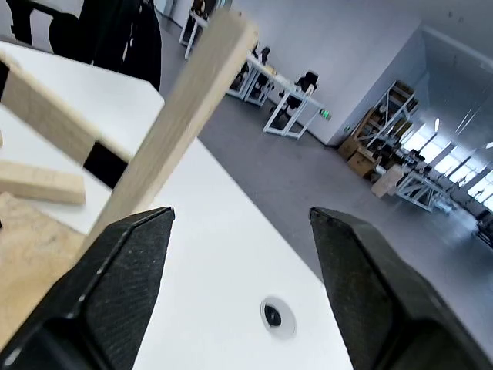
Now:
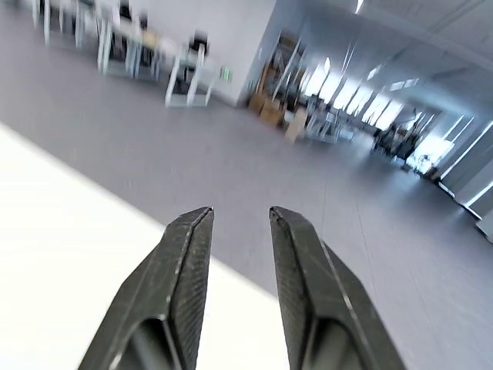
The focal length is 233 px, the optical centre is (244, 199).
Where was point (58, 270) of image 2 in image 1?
[222, 244]
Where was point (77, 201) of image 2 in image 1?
[231, 192]
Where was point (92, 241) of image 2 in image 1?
[242, 229]
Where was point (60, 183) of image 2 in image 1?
[220, 174]
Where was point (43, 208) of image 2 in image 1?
[211, 190]
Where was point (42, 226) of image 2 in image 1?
[211, 204]
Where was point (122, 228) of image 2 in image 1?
[262, 226]
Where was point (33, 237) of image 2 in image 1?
[205, 210]
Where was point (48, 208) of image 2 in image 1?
[213, 191]
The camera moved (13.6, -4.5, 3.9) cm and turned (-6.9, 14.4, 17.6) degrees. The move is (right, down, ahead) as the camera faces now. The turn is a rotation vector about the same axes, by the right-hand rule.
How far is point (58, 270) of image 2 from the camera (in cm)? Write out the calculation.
In image 1: (222, 244)
Lens distortion: small
With the camera's turn undone = (222, 244) rotated by (6.9, -14.4, -17.6) degrees = (173, 231)
Shift in x = 173 - 58 = 115 px
Pixels from centre = 173 - 244 = -71 px
Depth = (focal length * move right - pixels from centre * move ahead) / shift = (233 * 13.6 - (-71) * 3.9) / 115 = (3168.8 - (-276.9)) / 115 = 3445.7 / 115 = 30.0 cm
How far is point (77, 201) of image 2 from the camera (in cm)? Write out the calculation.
In image 1: (231, 192)
Lens distortion: small
With the camera's turn undone = (231, 192) rotated by (6.9, -14.4, -17.6) degrees = (164, 177)
Shift in x = 164 - 77 = 87 px
Pixels from centre = 164 - 244 = -80 px
Depth = (focal length * move right - pixels from centre * move ahead) / shift = (233 * 13.6 - (-80) * 3.9) / 87 = (3168.8 - (-312)) / 87 = 3480.8 / 87 = 40.0 cm
